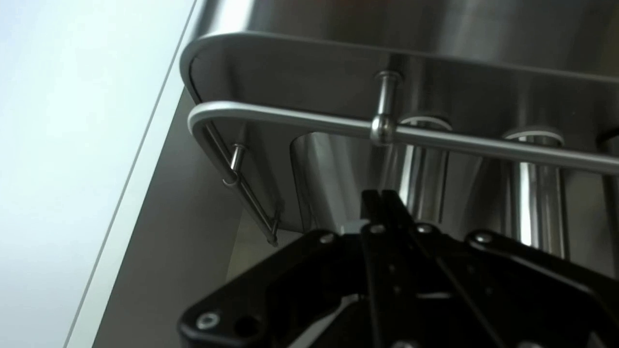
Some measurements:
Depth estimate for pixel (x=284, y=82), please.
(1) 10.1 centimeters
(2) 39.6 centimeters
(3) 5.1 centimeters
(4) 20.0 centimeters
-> 4
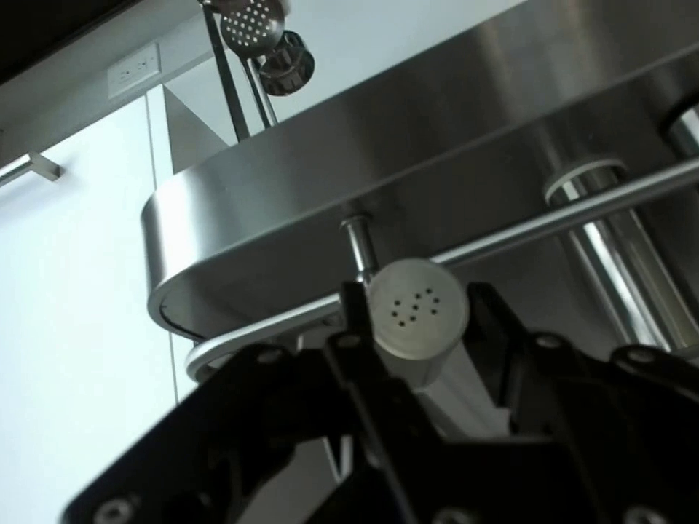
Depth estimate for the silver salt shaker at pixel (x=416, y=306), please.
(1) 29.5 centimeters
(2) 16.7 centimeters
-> 2
